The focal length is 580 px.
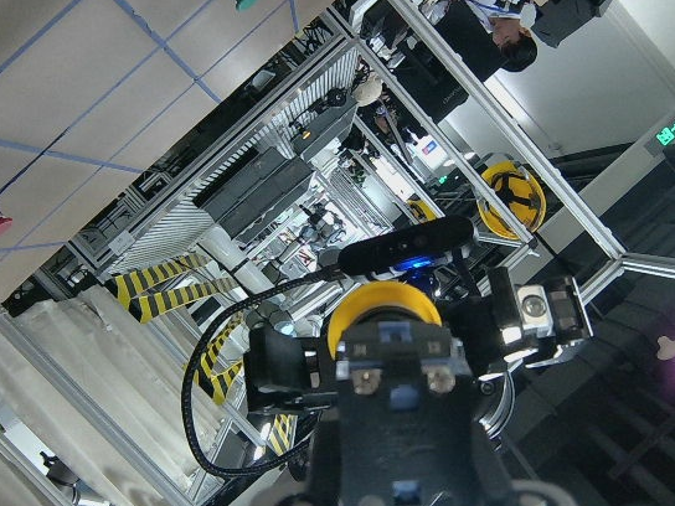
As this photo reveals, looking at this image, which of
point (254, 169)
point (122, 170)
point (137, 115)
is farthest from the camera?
point (254, 169)

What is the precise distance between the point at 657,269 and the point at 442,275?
952 mm

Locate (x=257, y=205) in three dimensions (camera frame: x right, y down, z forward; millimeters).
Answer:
(-317, -190, 2288)

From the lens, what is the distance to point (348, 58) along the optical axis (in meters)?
2.06

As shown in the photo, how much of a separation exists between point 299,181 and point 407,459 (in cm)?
220.0

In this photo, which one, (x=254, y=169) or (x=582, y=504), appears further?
(x=254, y=169)

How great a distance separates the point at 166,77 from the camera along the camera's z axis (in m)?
0.98

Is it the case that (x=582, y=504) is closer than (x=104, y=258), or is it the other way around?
(x=582, y=504)

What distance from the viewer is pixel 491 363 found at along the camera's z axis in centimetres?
25.4

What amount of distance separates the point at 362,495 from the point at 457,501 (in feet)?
0.07

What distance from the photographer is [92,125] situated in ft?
3.03

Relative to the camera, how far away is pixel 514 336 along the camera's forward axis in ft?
0.82

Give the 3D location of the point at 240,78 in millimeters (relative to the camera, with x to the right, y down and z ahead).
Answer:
(-218, -391, 1293)

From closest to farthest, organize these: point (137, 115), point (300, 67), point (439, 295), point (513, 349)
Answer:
1. point (513, 349)
2. point (439, 295)
3. point (137, 115)
4. point (300, 67)

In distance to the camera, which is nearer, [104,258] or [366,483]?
[366,483]

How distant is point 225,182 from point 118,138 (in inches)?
46.00

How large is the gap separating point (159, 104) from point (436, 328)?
1016 mm

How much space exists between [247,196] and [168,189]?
1.152 feet

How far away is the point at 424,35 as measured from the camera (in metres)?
1.28

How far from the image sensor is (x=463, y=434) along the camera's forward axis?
132 millimetres

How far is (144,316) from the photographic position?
2.09 m

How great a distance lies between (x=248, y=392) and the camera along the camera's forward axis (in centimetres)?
23.1

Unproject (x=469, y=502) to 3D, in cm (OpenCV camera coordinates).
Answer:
(3.0, 5.7, 13.0)
